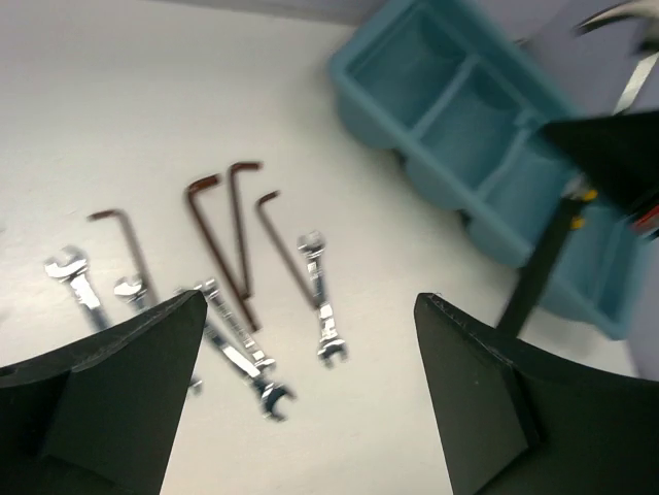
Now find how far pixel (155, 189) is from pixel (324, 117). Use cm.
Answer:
24.0 cm
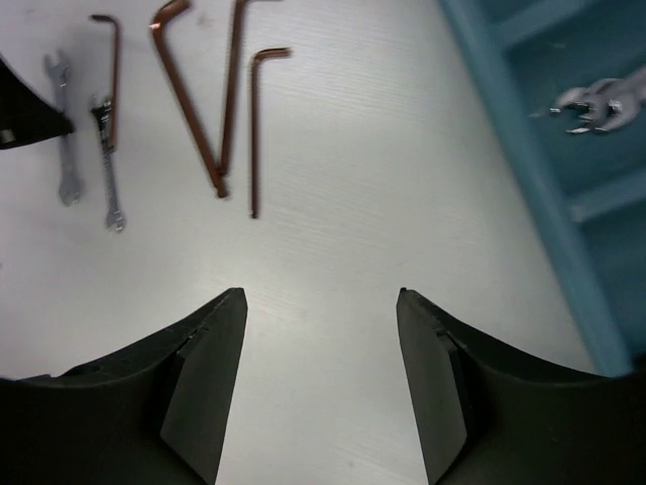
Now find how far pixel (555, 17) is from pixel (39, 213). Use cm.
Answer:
48.8 cm
